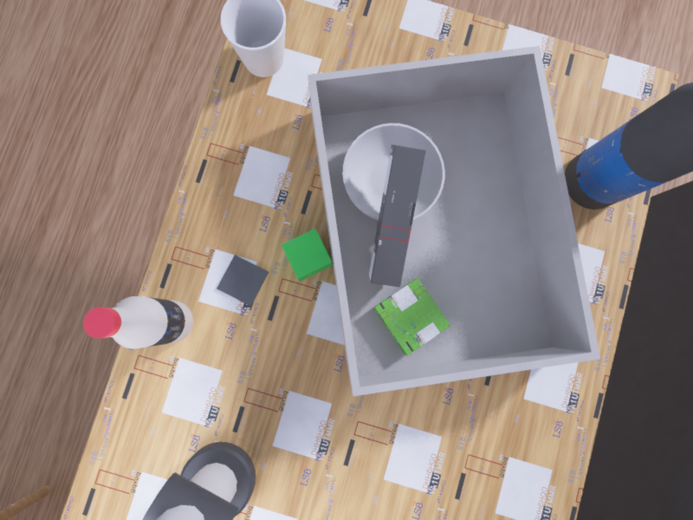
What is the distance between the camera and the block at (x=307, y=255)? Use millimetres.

The block at (x=307, y=255) sits about 704 mm away.

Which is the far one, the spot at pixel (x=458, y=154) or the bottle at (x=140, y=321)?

The farther one is the spot at pixel (x=458, y=154).

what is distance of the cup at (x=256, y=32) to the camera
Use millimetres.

It's roughly 769 mm from the lens.

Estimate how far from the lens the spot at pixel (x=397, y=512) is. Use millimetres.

I'd estimate 719 mm.

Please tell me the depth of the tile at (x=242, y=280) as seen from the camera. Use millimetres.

That's 745 mm.

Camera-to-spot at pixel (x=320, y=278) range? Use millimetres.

752 mm, roughly.

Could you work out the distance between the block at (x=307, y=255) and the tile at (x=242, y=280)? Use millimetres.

Best guess: 109 mm.

